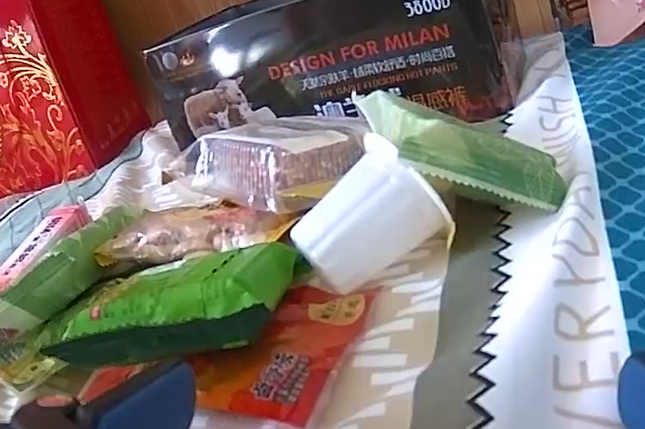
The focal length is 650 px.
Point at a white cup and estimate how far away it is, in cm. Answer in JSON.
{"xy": [373, 222], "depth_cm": 20.7}
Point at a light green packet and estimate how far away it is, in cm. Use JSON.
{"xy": [473, 161], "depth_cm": 20.5}
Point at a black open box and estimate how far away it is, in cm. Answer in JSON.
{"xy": [335, 45], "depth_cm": 31.5}
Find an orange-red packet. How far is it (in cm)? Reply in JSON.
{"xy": [300, 360], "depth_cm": 17.9}
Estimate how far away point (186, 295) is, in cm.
17.1
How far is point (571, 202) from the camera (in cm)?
20.7
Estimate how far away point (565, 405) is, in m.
0.143
